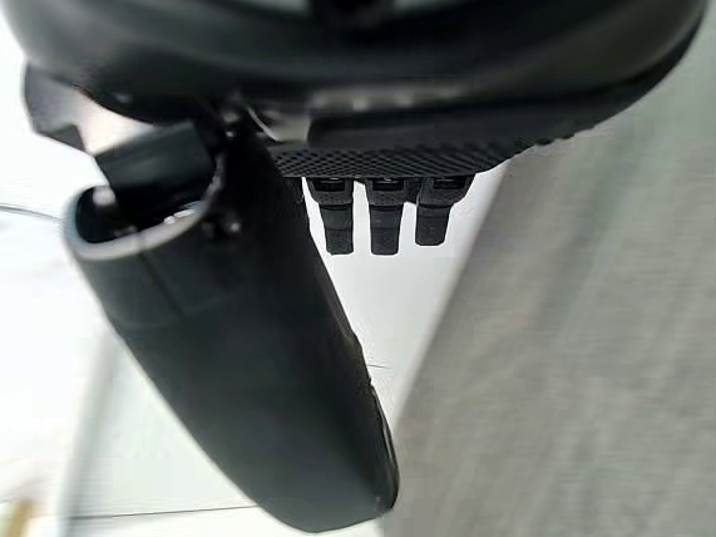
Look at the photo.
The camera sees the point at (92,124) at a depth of 2.0 inches.
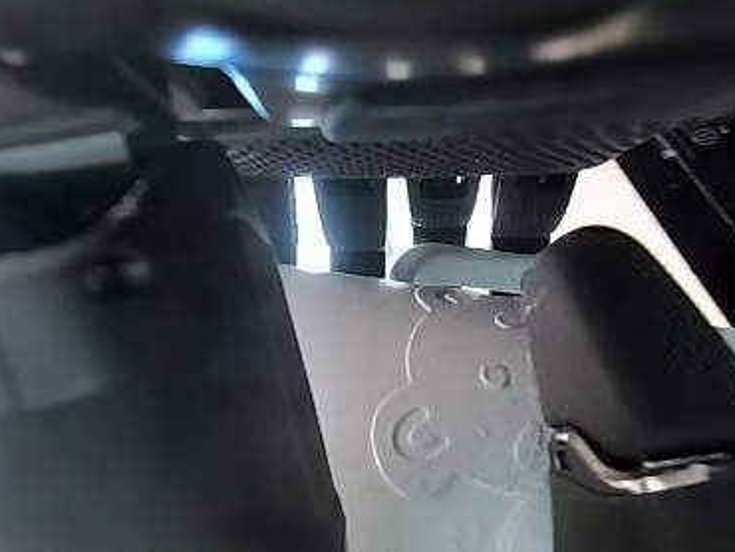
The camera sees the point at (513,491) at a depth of 3.2 inches.
